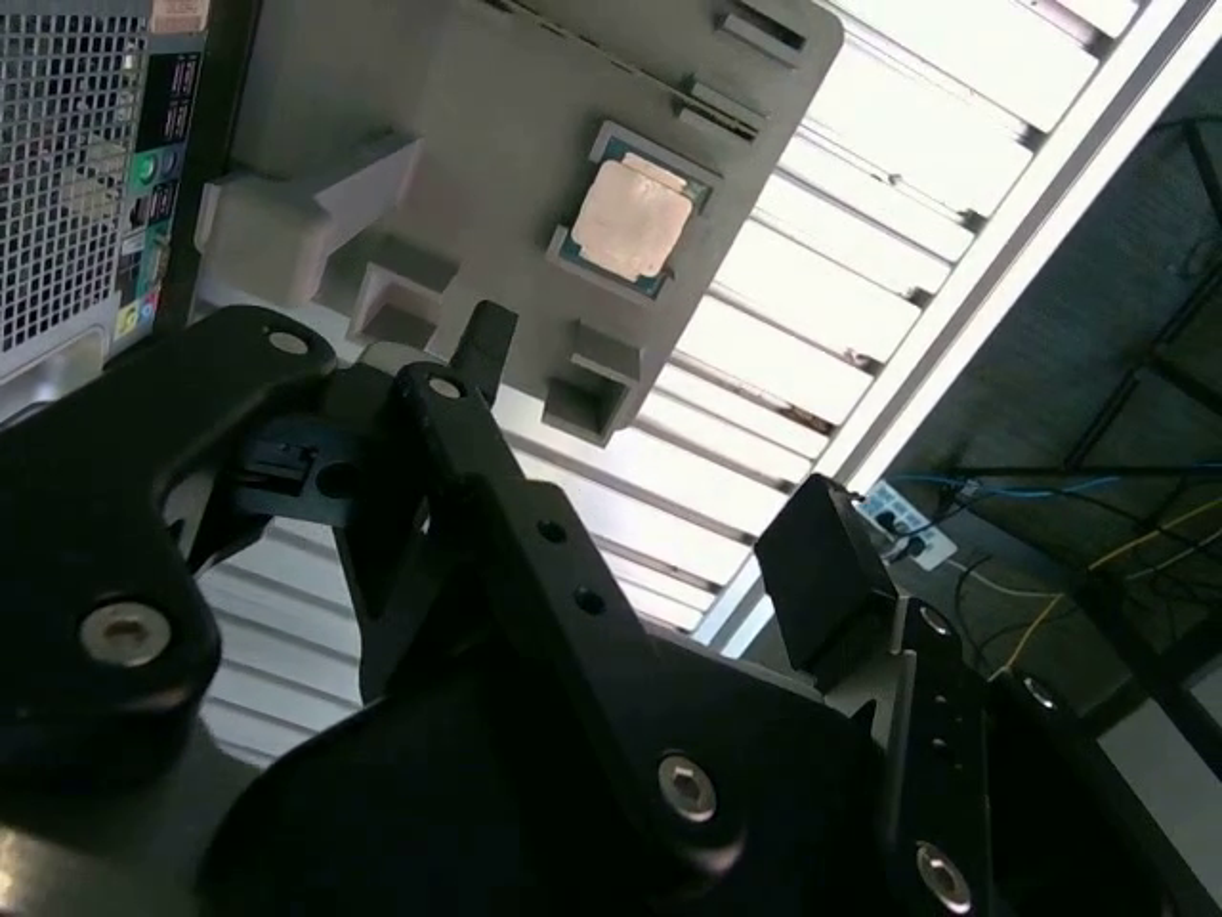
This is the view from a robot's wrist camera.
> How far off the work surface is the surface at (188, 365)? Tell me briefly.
Measured up from the work surface, the surface at (188, 365) is at 26.7 centimetres.
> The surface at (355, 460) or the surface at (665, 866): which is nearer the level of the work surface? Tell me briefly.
Of the surface at (355, 460) and the surface at (665, 866), the surface at (355, 460) is lower.
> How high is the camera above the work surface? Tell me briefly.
The lens's height over the work surface is 34.7 centimetres.
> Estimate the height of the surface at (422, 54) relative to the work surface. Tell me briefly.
Measured up from the work surface, the surface at (422, 54) is at 0.0 centimetres.
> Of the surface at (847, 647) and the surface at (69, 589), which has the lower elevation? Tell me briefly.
The one that's lower is the surface at (847, 647).
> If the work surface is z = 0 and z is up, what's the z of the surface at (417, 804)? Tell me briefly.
Measured up from the work surface, the surface at (417, 804) is at 31.0 centimetres.
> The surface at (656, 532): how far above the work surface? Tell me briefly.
Measured up from the work surface, the surface at (656, 532) is at 0.0 centimetres.
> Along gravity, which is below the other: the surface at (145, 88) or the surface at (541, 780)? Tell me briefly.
Of the surface at (145, 88) and the surface at (541, 780), the surface at (145, 88) is lower.
